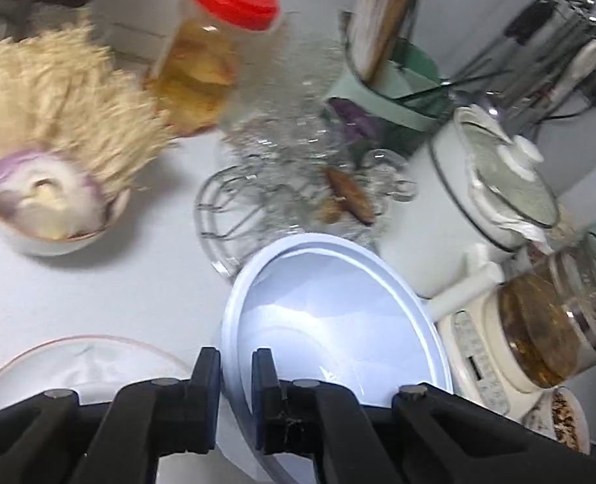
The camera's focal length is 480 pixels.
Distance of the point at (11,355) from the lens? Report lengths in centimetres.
About 28.9 cm.
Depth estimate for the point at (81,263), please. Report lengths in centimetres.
Roughly 36.1 cm.
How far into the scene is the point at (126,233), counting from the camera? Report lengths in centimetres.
I'd estimate 40.2 cm.
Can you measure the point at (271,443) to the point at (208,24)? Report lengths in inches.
It's about 16.2 in.
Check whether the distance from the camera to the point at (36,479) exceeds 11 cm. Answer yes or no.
No.
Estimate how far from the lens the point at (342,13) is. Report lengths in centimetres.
49.4 cm.
